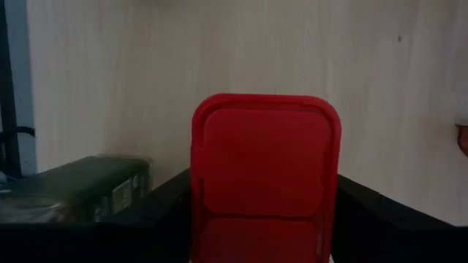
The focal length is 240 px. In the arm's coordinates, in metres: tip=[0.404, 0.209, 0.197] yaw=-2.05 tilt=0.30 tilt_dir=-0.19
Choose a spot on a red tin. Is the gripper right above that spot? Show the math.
Red tin: at (265, 156)
Where the gripper would land: (257, 175)
Gap right in the image ≈ 0.001 m
Gap up in the image ≈ 0.015 m
Image right, in the arm's axes = (cos(yaw), sin(yaw)) = (cos(-2.05), sin(-2.05)) = (-0.461, -0.887)
Image up, in the arm's axes = (-sin(yaw), cos(yaw)) = (0.887, -0.461)
Move = gap right · image right + gap up · image up = 0.001 · (-0.461, -0.887) + 0.015 · (0.887, -0.461) = (0.013, -0.008) m
New position = tip + move = (0.404, 0.209) + (0.013, -0.008) = (0.417, 0.201) m
Length of the move = √(0.013² + (-0.008)²) = 0.015 m
Lined up (within 0.02 m)? 0.015 < 0.02, so yes
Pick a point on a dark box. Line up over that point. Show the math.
Dark box: at (88, 185)
Where the gripper would land: (257, 175)
Gap right in the image ≈ -0.068 m
Gap up in the image ≈ -0.001 m
Image right, in the arm's axes = (cos(yaw), sin(yaw)) = (cos(-2.05), sin(-2.05)) = (-0.461, -0.887)
Image up, in the arm's axes = (-sin(yaw), cos(yaw)) = (0.887, -0.461)
Move = gap right · image right + gap up · image up = -0.068 · (-0.461, -0.887) + (-0.001) · (0.887, -0.461) = (0.030, 0.061) m
New position = tip + move = (0.404, 0.209) + (0.030, 0.061) = (0.434, 0.270) m
Length of the move = √(0.030² + 0.061²) = 0.068 m
Lined up before moving (within 0.02 m)? 0.068 ≥ 0.02, so no
